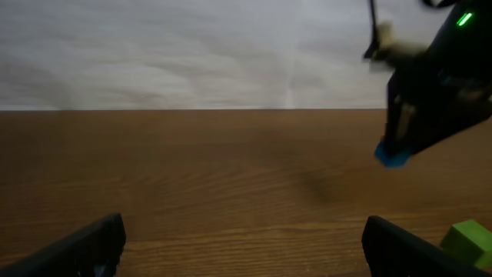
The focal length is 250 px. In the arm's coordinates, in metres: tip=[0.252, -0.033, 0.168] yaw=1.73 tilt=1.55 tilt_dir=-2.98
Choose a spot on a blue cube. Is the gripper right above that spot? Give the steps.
Blue cube: at (394, 157)
Going straight down, the gripper lands: below the image
Gap right in the image ≈ 0.161 m
Gap up in the image ≈ 0.173 m
Image right, in the arm's axes = (cos(yaw), sin(yaw)) = (cos(1.73), sin(1.73)) = (-0.159, 0.987)
Image up, in the arm's axes = (-sin(yaw), cos(yaw)) = (-0.987, -0.159)
Move = gap right * image right + gap up * image up = 0.161 * (-0.159, 0.987) + 0.173 * (-0.987, -0.159) = (-0.196, 0.131) m
New position = tip + move = (0.252, -0.033) + (-0.196, 0.131) = (0.056, 0.098) m
Distance to move = sqrt((-0.196)^2 + 0.131^2) = 0.236 m
Lined up (within 0.02 m)? 0.236 >= 0.02, so no
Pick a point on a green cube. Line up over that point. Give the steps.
Green cube: at (469, 240)
Going straight down, the gripper lands: below the image
Gap right in the image ≈ 0.198 m
Gap up in the image ≈ 0.093 m
Image right, in the arm's axes = (cos(yaw), sin(yaw)) = (cos(1.73), sin(1.73)) = (-0.159, 0.987)
Image up, in the arm's axes = (-sin(yaw), cos(yaw)) = (-0.987, -0.159)
Move = gap right * image right + gap up * image up = 0.198 * (-0.159, 0.987) + 0.093 * (-0.987, -0.159) = (-0.123, 0.181) m
New position = tip + move = (0.252, -0.033) + (-0.123, 0.181) = (0.129, 0.148) m
Distance to move = sqrt((-0.123)^2 + 0.181^2) = 0.219 m
Lined up before the move (within 0.02 m)? 0.219 >= 0.02, so no
